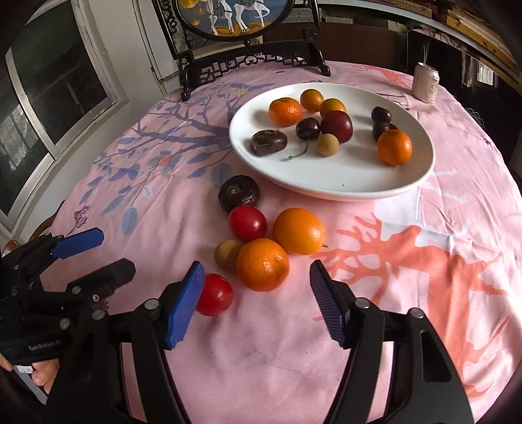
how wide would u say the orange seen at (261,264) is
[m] 0.036 meters.
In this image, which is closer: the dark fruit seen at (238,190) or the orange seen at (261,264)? The orange.
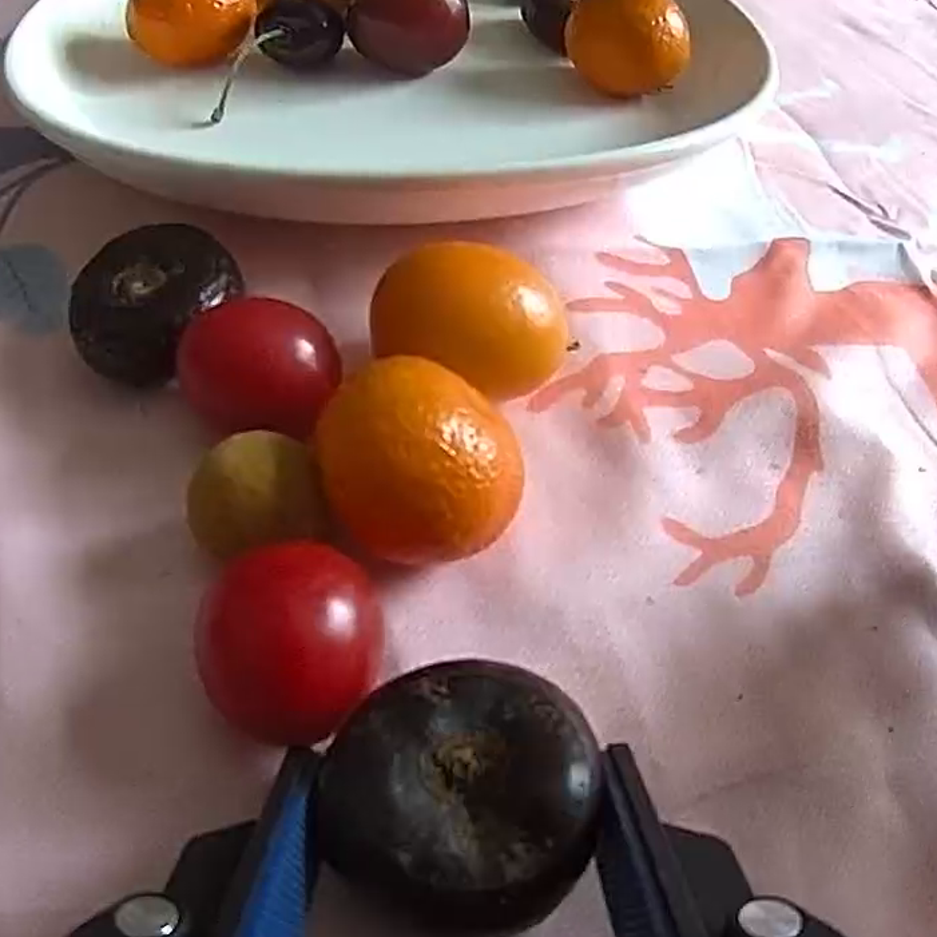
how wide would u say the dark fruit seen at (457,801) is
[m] 0.038 meters.
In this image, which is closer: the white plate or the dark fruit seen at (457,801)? The dark fruit.
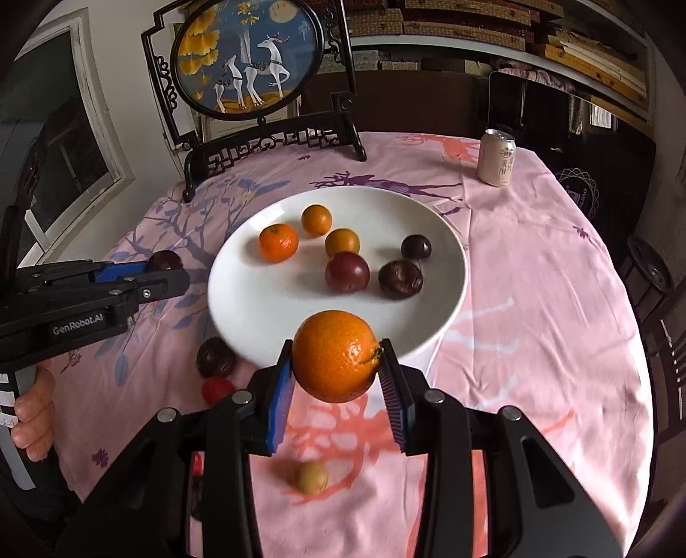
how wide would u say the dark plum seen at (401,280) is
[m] 0.039 meters.
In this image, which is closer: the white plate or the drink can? The white plate.
